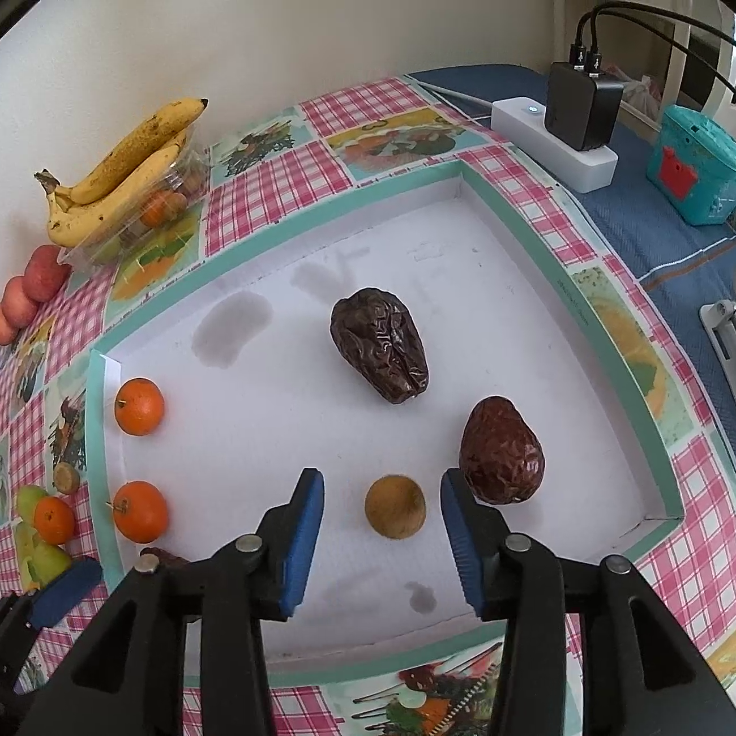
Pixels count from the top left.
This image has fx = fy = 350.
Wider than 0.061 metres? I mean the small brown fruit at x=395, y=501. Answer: No.
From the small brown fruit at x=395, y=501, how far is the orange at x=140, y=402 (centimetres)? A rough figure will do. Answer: 16
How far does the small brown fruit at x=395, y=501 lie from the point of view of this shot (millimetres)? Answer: 133
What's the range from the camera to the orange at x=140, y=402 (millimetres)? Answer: 170
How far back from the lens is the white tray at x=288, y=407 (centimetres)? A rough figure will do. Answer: 18
